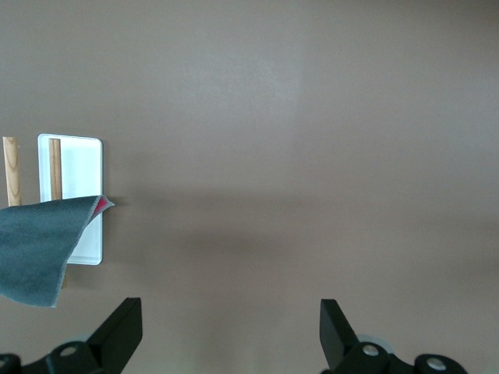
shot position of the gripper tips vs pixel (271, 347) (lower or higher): higher
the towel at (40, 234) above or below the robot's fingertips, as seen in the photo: above
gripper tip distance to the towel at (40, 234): 0.40 m
